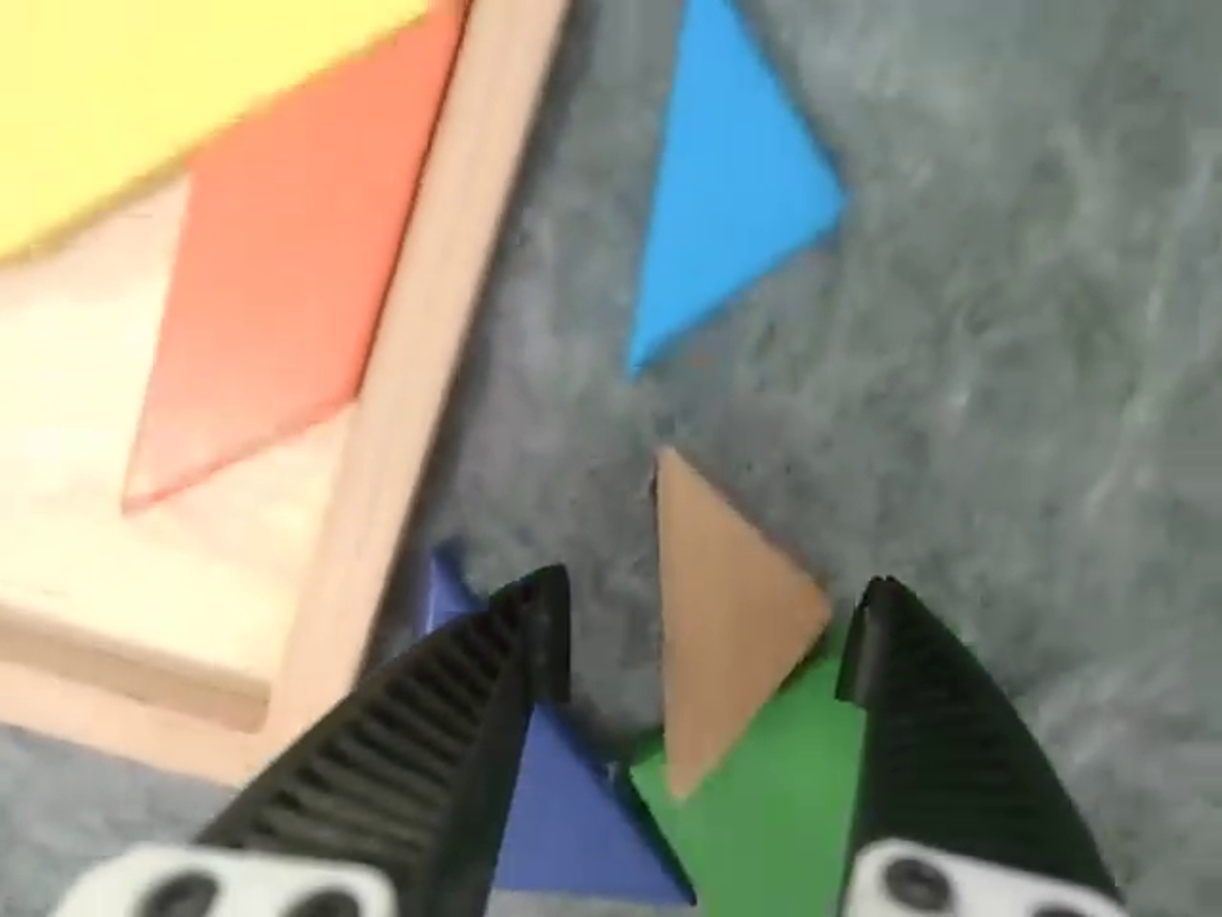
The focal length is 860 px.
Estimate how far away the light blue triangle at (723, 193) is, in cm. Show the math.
True size ≈ 2.4 cm
Edges: (654, 182), (839, 213)
Size in pixels = √((839 - 654)² + (213 - 182)²) = 188 px
Depth = focal length × true size / size in pixels = 860 × 2.4 / 188 = 11.0 cm
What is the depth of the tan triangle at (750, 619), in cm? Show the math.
True size ≈ 2.4 cm
Edges: (661, 623), (829, 617)
Size in pixels = √((829 - 661)² + (623 - 617)²) = 168 px
Depth = focal length × true size / size in pixels = 860 × 2.4 / 168 = 12.3 cm
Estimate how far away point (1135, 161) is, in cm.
11.6
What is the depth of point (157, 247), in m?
0.114
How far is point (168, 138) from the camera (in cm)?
10.3
